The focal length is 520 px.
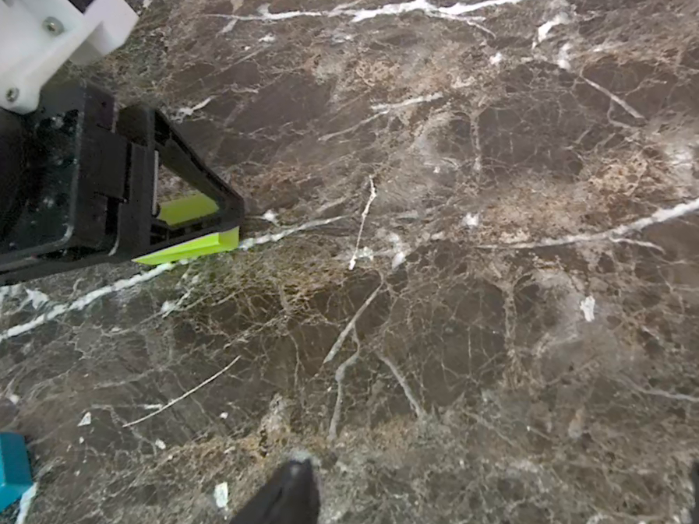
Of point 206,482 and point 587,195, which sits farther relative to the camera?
point 206,482

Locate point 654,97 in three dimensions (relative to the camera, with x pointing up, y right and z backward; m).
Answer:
(0.084, 0.167, -0.252)

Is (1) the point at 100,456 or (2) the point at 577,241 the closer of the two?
(2) the point at 577,241

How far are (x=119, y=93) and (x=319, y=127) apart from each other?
182 mm

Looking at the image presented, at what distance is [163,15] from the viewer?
1.531 ft

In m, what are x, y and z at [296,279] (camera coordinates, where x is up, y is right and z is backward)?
(-0.007, -0.025, -0.312)

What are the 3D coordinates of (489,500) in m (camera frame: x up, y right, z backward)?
(-0.094, 0.061, -0.227)

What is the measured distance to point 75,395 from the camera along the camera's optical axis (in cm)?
34.7

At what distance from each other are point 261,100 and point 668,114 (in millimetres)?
266

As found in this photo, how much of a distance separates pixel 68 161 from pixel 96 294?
0.14 m

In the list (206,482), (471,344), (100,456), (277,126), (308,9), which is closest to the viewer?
(471,344)

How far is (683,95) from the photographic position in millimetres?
245

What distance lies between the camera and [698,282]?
0.21m

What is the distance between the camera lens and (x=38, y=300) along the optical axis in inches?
15.33

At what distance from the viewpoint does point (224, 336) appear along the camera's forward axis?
0.32 metres

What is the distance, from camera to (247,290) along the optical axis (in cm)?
32.3

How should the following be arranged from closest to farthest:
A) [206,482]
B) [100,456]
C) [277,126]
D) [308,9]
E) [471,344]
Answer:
1. [471,344]
2. [206,482]
3. [100,456]
4. [277,126]
5. [308,9]

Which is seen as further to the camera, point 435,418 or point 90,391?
point 90,391

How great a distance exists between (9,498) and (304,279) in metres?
0.17

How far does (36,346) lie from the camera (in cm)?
37.5

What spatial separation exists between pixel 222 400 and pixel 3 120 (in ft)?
0.49

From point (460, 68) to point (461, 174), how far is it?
7.4cm

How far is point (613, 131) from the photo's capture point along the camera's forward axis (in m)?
0.26
